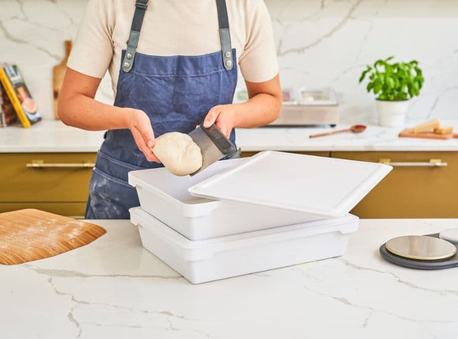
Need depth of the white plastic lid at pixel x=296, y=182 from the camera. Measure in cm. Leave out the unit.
195.3

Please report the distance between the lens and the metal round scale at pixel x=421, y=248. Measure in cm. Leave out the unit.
203.5

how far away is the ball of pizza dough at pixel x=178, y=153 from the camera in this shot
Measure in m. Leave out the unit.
1.997

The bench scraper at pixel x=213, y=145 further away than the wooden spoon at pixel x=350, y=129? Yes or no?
No

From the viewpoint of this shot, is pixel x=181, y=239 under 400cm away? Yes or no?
Yes

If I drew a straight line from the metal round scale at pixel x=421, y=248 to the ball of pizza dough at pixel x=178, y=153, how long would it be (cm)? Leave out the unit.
55.8

